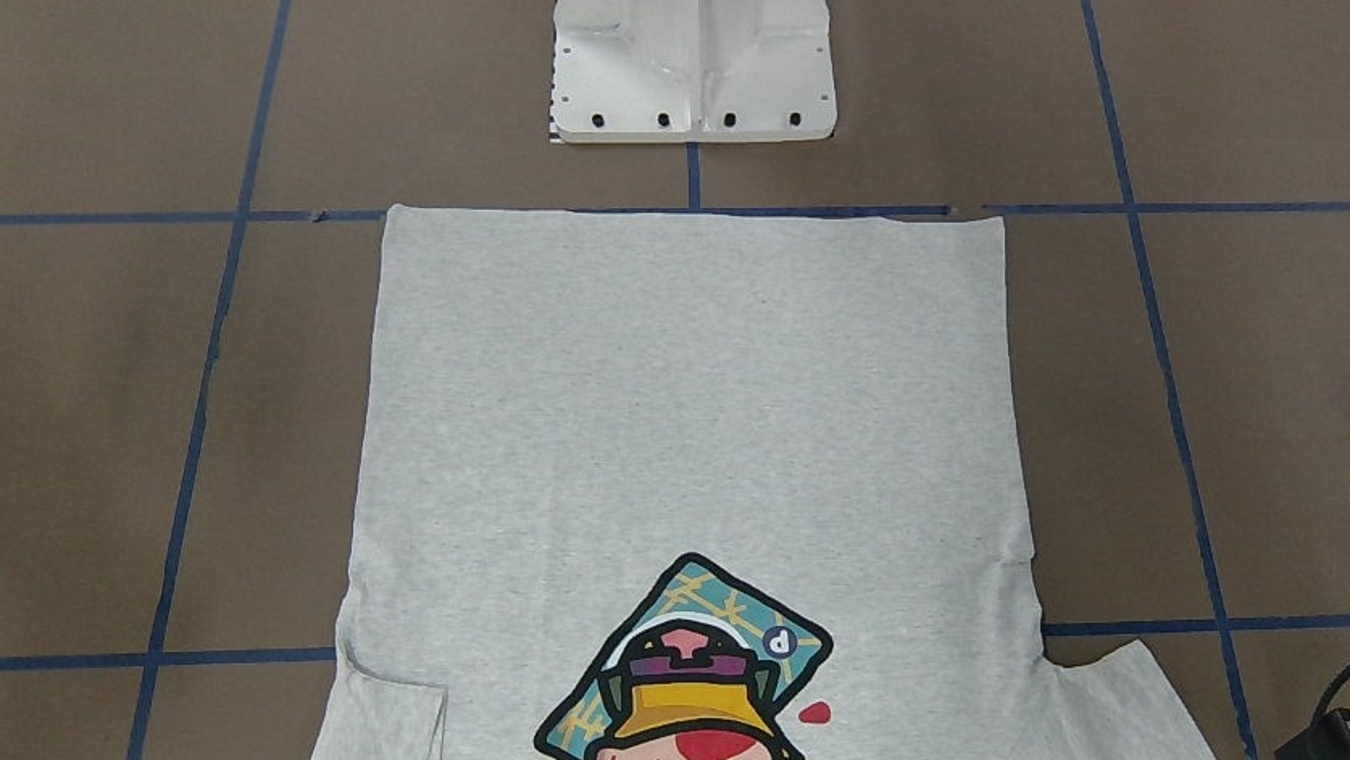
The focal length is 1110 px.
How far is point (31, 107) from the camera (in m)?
1.012
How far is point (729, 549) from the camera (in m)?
0.860
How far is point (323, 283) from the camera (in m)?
0.954
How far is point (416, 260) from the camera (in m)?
0.960
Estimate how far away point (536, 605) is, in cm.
83.2
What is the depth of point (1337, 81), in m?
1.109
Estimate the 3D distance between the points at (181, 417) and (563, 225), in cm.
34.9
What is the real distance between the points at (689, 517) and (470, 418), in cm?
19.7
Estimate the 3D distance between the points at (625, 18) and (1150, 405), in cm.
59.8
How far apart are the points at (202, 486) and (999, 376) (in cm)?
64.6
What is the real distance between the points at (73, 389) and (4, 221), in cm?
19.4
